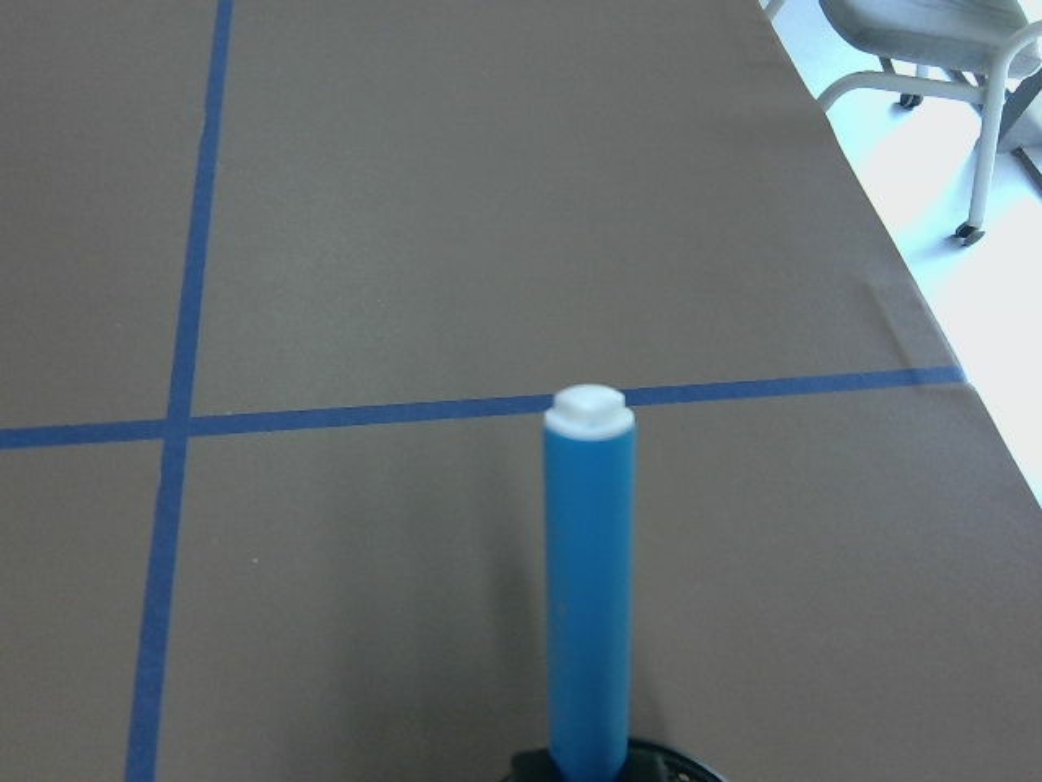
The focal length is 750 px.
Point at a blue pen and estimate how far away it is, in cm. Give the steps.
Pixel: (591, 430)
Endpoints: (547, 583), (629, 583)
Size in the image = 629 − 547 = 82 px
True size ≈ 1.9 cm
Distance from the camera = focal length × true size ÷ size in the image = 750 × 1.9 ÷ 82 = 17.4 cm
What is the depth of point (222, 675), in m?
0.28
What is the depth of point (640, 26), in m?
0.56
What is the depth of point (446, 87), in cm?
49.1
